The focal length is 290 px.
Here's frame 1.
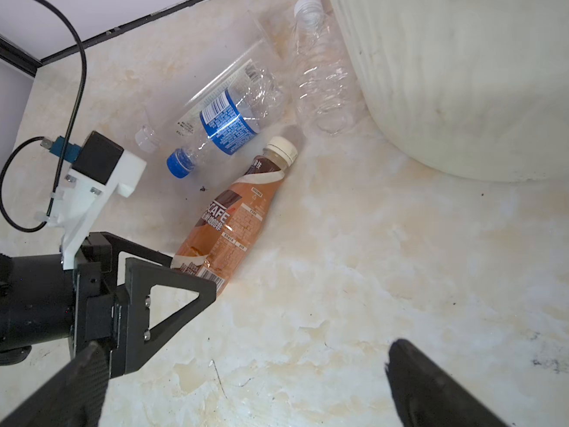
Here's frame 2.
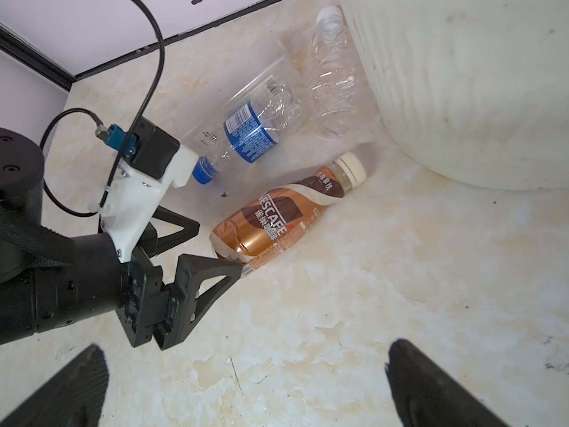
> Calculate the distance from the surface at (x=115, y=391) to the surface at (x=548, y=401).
429 mm
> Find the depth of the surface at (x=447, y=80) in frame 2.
153 mm
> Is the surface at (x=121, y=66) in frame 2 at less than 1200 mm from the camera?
yes
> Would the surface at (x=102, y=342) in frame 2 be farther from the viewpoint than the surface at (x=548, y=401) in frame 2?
yes
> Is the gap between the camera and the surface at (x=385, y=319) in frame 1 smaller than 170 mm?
no
